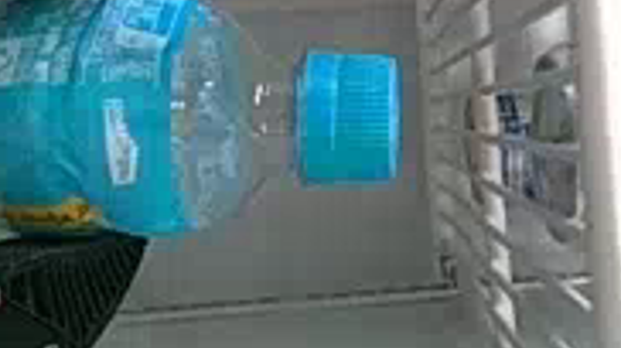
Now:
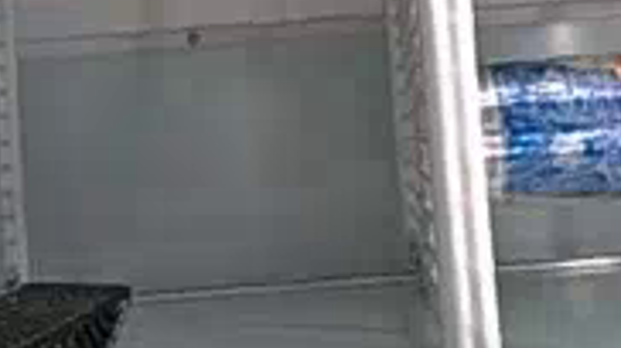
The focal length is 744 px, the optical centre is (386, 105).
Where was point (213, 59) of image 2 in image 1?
hidden
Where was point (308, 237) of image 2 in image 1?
[318, 243]
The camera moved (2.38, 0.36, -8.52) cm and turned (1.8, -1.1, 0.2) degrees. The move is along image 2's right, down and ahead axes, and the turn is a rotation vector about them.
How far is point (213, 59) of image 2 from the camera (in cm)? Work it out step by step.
In image 1: hidden, so can't triangulate
Depth by eye ≈ 54.8 cm
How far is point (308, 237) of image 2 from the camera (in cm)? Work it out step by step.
In image 1: (318, 243)
Lens distortion: small
Without the rotation = (318, 243) rotated by (-1.8, 1.1, -0.2) degrees = (333, 267)
Parallax in y = 267 − 237 = 30 px
Pixels from centre = 267 − 105 = 162 px
Depth = (focal length × move down − pixels from centre × move ahead) ÷ parallax = (744 × 0.36 − 162 × (-8.52)) ÷ 30 = (267.84 − (-1380.24)) ÷ 30 = 1648.08 ÷ 30 = 54.9 cm
